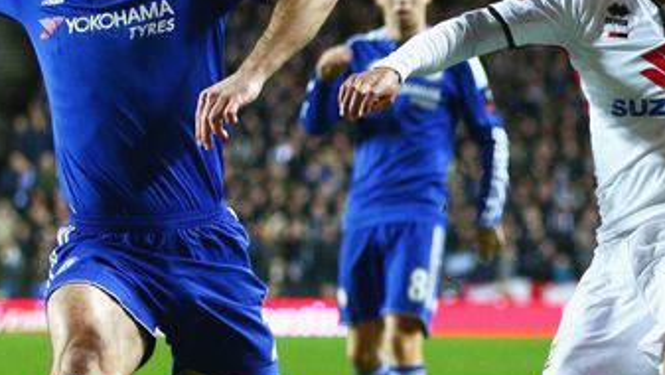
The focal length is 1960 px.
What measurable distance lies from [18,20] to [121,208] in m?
0.74

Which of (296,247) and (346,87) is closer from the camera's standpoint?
(346,87)

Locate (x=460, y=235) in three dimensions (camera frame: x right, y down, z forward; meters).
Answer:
(1.77, 0.67, 27.02)

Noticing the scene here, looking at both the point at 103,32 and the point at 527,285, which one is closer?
the point at 103,32

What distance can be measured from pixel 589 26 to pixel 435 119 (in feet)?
13.8

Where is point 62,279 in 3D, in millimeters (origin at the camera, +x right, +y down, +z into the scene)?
(-793, 268, 5802)

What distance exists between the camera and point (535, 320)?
25710 mm

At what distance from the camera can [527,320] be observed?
2573cm

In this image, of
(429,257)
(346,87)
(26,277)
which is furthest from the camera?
(26,277)

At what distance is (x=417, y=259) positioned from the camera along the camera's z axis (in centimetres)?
1004

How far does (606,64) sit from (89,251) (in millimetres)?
1738

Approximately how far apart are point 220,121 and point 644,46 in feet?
5.03

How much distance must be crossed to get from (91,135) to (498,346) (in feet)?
58.0

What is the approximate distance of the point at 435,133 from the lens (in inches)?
409

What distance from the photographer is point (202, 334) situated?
19.3ft

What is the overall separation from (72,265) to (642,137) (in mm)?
1836

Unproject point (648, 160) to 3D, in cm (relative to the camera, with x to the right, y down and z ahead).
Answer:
(100, -8, 621)

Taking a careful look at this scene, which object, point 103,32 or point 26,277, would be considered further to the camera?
point 26,277

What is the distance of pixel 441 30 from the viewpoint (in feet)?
20.2

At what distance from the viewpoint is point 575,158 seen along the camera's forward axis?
28.9 meters

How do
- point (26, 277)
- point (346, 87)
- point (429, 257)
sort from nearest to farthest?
point (346, 87)
point (429, 257)
point (26, 277)

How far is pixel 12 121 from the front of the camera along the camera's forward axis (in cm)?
2816

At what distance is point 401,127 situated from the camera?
33.9 ft
